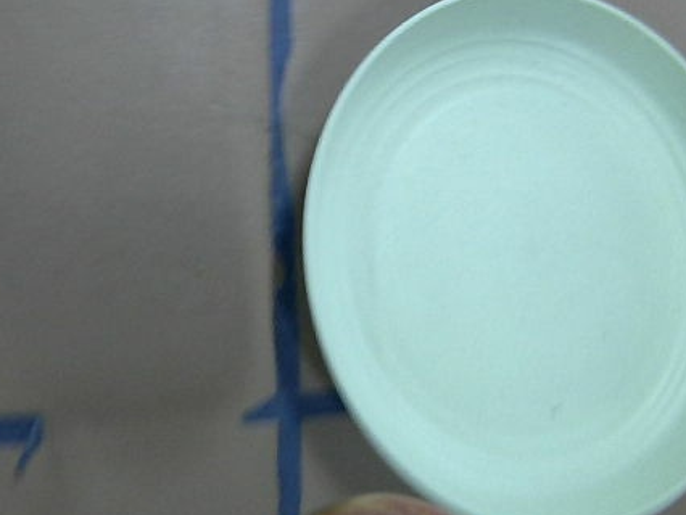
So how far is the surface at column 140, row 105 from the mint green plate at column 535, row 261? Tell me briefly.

~7.2 inches

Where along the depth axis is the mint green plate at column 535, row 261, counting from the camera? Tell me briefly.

Roughly 13.2 inches.

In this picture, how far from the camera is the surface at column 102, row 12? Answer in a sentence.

It's roughly 11.4 inches from the lens.

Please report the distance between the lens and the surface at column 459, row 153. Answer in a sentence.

It's 12.8 inches away.

